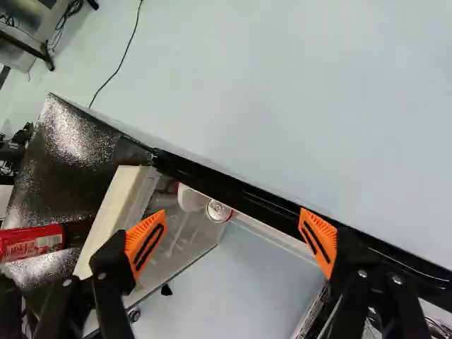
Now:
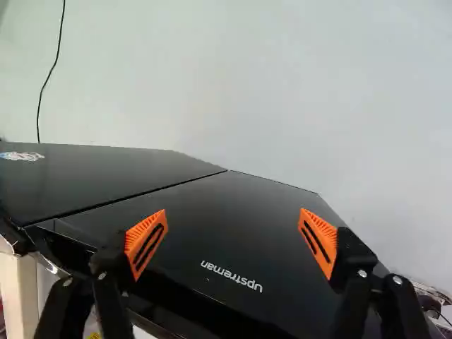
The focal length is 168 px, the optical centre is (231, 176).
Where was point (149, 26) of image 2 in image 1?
[202, 58]
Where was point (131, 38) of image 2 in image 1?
[185, 64]
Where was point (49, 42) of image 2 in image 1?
[113, 55]
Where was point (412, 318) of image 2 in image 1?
on the gripper
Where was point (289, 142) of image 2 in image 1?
[307, 163]
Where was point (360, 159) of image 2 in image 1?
[370, 186]
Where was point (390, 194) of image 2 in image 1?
[397, 222]
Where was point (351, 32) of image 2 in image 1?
[367, 83]
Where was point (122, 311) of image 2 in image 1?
on the gripper
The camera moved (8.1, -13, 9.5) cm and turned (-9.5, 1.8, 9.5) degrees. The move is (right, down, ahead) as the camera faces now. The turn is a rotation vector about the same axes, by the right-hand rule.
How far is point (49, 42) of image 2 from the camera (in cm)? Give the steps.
In image 1: (113, 55)
Lens distortion: too large to triangulate
Depth: about 126.8 cm
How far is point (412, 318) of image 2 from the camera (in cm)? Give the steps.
In image 1: it moves with the camera, so can't triangulate
Depth: about 7.8 cm
